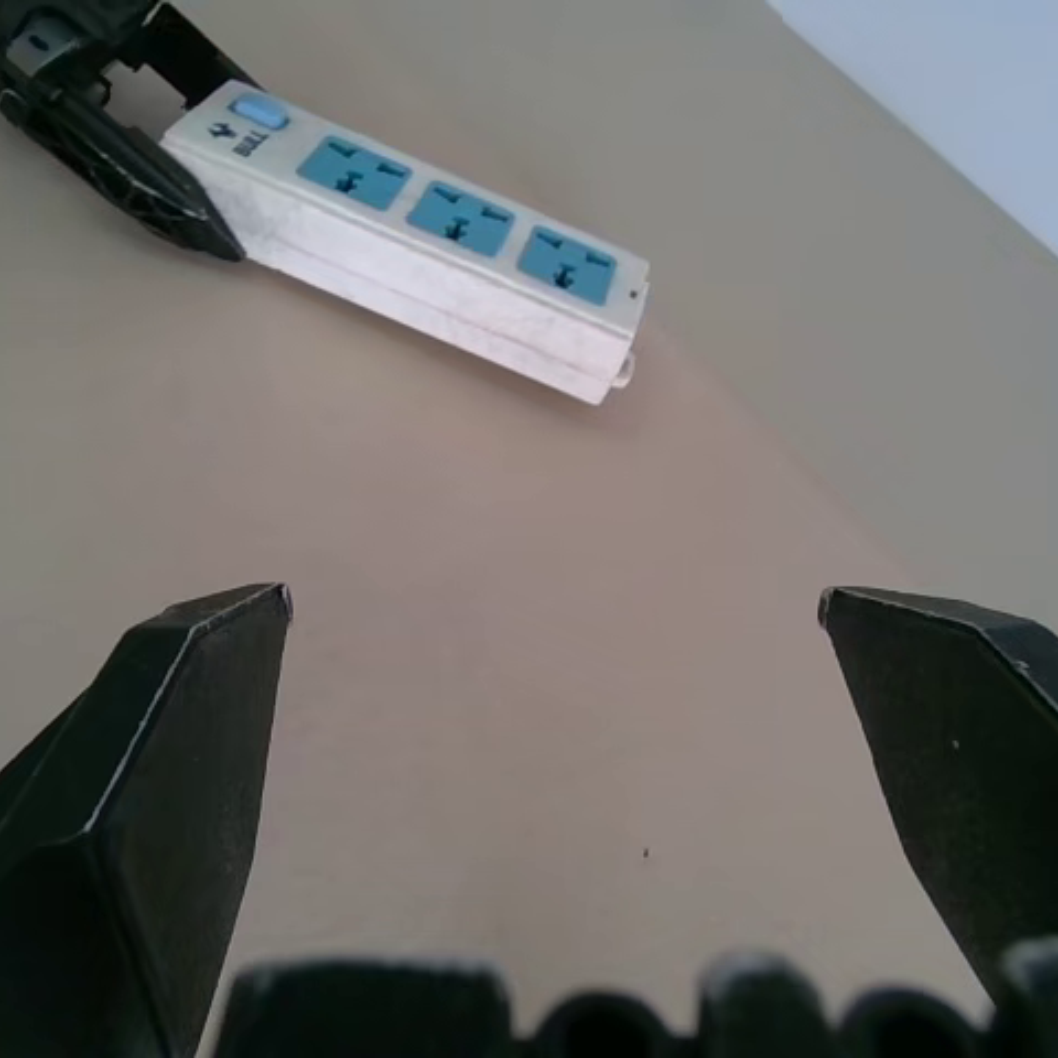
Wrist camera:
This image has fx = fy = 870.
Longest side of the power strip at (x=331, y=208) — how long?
approximately 0.181 m

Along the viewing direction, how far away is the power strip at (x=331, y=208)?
approximately 0.308 m

